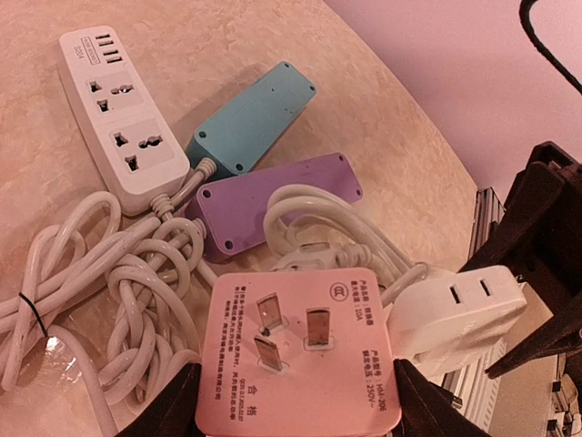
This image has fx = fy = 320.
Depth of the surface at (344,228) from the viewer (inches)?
Roughly 6.8 in.

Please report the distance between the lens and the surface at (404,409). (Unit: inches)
Somewhere near 3.1 in.

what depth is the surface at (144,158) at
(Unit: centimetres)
Approximately 18.3 cm.

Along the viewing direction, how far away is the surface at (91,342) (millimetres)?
Approximately 157 mm.

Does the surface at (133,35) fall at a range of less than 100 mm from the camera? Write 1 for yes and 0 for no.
0

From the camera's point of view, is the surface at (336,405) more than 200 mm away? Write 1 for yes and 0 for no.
0

